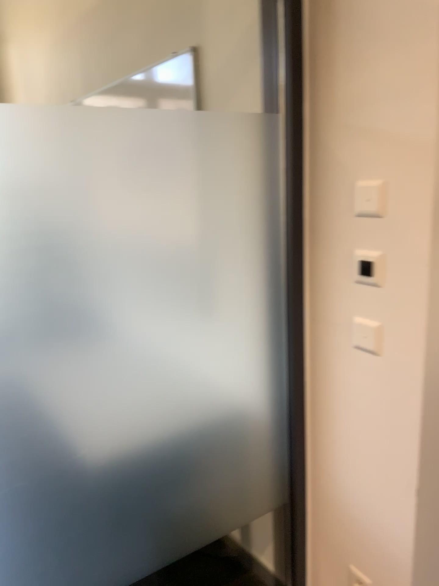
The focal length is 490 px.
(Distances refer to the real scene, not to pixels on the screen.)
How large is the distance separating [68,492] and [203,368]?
457mm

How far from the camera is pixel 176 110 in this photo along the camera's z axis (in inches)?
50.6

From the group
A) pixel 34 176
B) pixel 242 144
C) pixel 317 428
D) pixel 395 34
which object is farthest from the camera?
pixel 317 428

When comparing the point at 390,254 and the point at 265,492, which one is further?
the point at 265,492

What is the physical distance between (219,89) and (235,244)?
70 cm

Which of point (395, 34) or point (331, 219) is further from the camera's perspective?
point (331, 219)

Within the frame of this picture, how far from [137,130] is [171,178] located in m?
0.14

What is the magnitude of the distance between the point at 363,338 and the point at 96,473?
0.79 metres

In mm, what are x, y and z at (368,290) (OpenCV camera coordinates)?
(399, 11, 1307)

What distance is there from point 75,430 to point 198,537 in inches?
22.9

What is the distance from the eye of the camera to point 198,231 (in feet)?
4.21

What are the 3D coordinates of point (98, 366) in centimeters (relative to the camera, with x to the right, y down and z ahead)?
(-29, 19, 119)

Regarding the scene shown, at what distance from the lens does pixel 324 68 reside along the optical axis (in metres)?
1.32

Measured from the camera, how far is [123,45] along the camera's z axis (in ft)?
7.64

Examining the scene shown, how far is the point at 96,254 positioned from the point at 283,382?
29.6 inches

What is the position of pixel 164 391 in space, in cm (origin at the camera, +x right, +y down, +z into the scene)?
(-14, 28, 130)

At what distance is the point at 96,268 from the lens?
1.15 metres

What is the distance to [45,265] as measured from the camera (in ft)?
3.55

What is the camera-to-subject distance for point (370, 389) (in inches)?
53.3

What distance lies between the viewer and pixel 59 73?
3117 millimetres

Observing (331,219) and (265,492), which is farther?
(265,492)

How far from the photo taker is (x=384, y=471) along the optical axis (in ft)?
4.43

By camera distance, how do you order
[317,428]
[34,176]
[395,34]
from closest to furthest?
[34,176], [395,34], [317,428]
